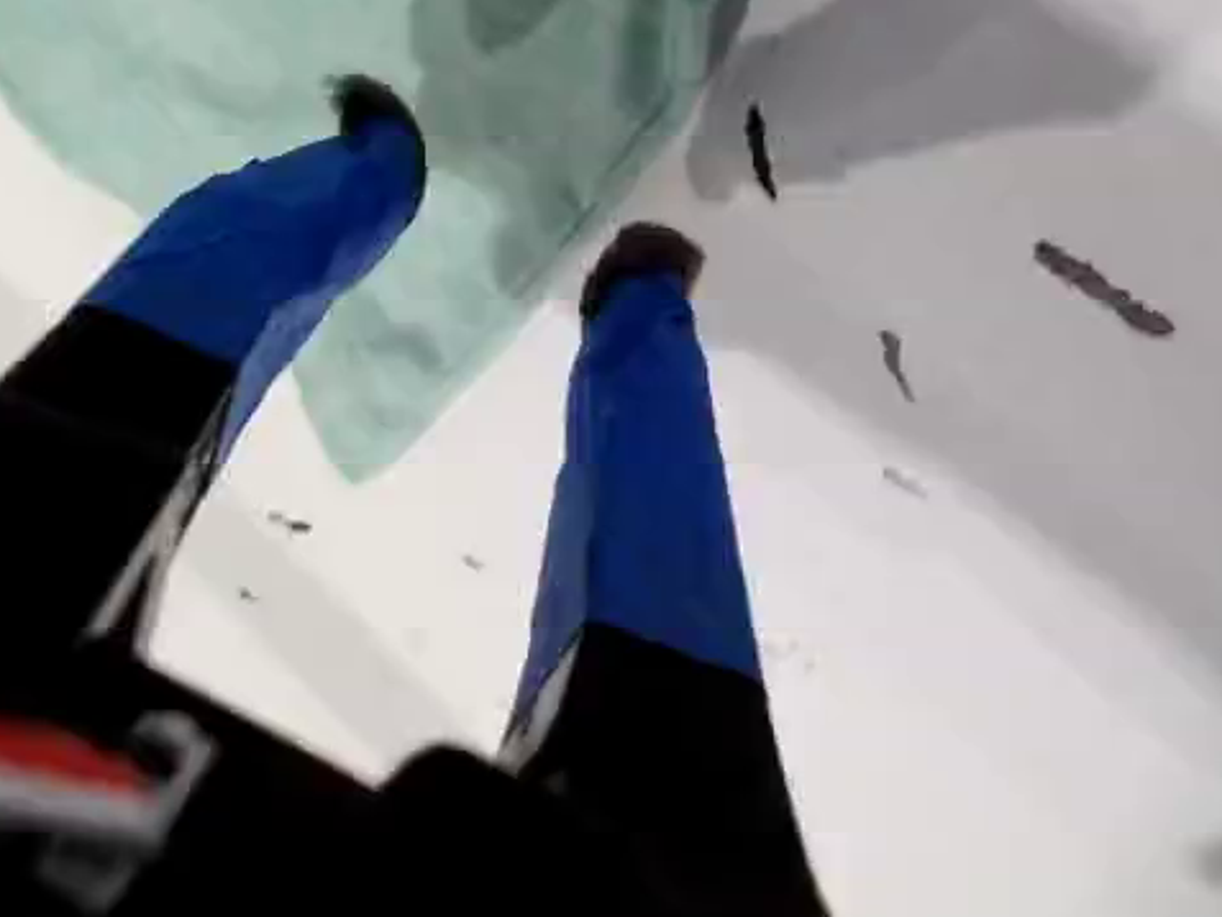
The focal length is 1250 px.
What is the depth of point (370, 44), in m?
0.194
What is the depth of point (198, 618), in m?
0.330
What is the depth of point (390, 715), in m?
0.306
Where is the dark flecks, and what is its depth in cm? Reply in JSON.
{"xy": [1100, 285], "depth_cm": 16.1}
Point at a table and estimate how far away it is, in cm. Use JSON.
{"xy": [1113, 613], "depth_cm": 18.5}
